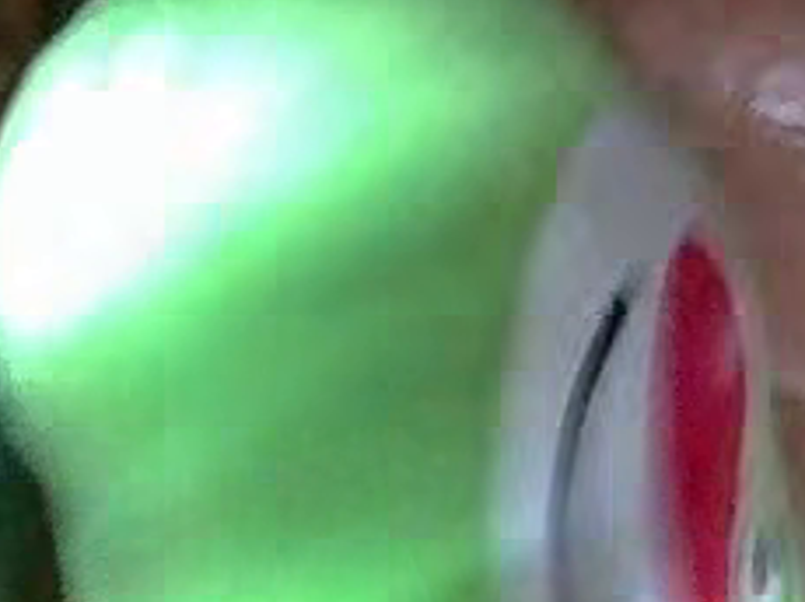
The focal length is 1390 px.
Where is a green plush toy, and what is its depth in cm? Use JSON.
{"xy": [369, 320], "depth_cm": 7.4}
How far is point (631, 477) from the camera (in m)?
0.080
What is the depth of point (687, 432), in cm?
8.7
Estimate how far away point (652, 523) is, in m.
0.081
